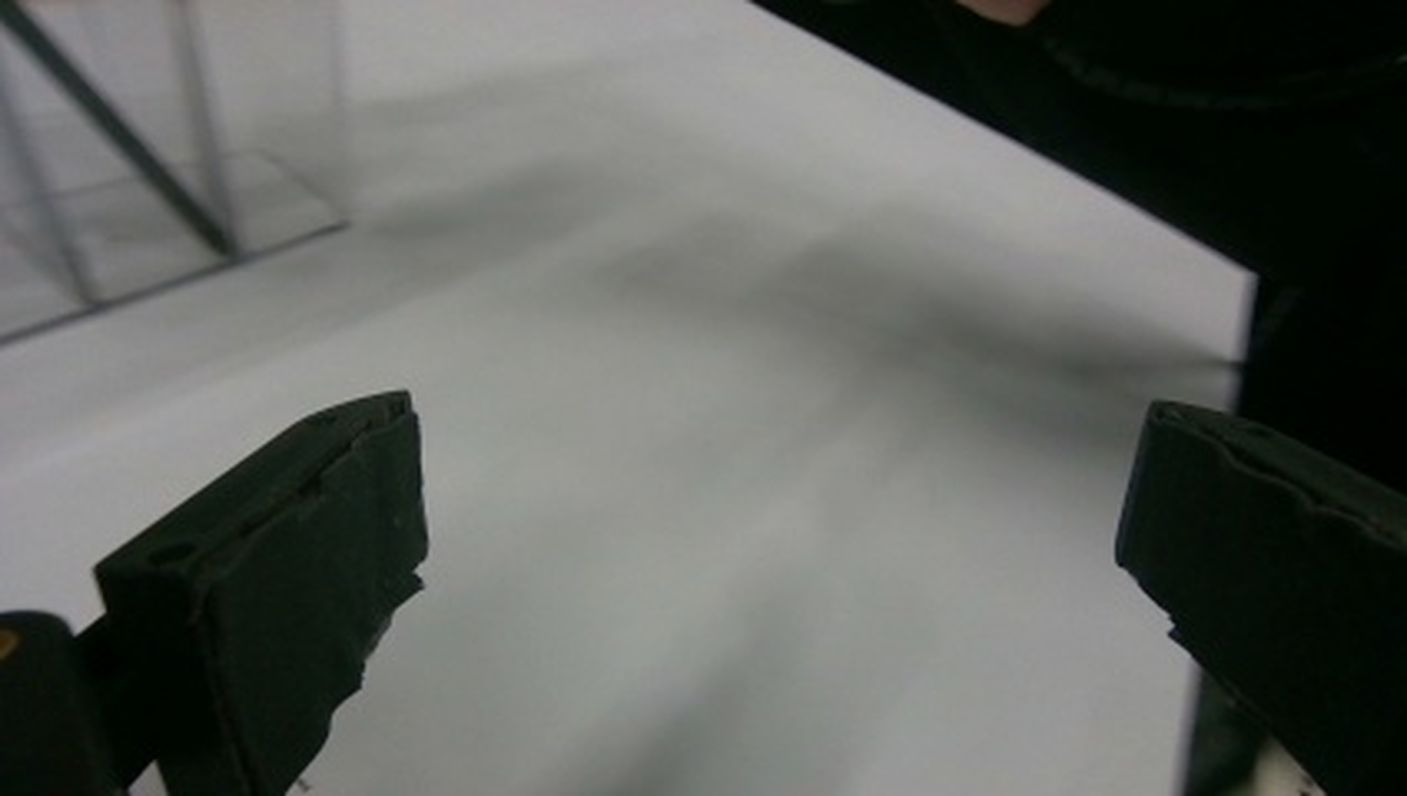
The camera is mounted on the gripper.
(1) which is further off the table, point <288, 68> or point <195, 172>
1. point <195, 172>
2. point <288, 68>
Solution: 2
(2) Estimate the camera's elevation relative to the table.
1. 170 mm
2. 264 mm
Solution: 1
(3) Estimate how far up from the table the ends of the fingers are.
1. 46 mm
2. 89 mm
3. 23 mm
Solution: 2
